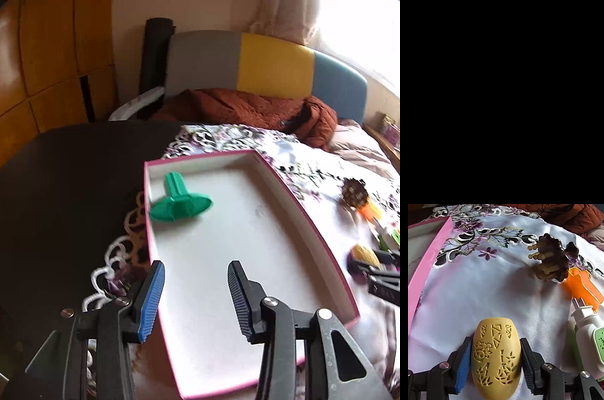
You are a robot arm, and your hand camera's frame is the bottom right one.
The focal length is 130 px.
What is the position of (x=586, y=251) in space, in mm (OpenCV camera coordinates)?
(181, -113, 239)

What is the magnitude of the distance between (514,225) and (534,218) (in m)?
0.099

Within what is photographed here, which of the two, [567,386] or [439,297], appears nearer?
[567,386]

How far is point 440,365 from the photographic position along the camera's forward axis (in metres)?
0.070

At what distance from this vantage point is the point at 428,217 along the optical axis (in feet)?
0.963

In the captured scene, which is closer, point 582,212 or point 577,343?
point 577,343

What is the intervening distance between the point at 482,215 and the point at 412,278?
0.255 m

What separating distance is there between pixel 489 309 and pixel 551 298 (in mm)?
78

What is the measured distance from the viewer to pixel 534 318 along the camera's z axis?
143mm

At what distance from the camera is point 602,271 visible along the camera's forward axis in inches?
8.52

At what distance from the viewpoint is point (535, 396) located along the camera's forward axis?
9.8cm

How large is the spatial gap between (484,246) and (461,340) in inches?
5.86

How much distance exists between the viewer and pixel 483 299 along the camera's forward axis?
0.482ft

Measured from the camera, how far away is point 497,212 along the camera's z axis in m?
0.287

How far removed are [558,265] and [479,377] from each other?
0.137m

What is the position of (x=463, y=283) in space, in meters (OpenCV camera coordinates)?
(-0.052, -0.023, 0.155)

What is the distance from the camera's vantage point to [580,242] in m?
0.254

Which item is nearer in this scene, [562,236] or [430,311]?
[430,311]

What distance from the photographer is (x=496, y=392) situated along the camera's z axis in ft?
0.255

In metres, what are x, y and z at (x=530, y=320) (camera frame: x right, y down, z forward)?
(0.027, 0.020, 0.141)

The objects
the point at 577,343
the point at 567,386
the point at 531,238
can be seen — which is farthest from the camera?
the point at 531,238

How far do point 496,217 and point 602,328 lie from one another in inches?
12.22

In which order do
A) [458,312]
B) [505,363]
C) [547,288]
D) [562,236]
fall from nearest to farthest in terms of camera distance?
1. [505,363]
2. [458,312]
3. [547,288]
4. [562,236]
